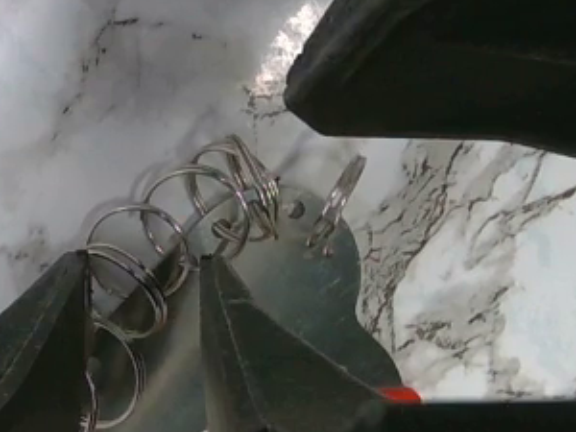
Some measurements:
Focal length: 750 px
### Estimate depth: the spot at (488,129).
10.0cm

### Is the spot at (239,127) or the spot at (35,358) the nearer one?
the spot at (35,358)

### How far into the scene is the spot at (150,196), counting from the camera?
15.9cm

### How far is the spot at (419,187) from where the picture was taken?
18.0cm

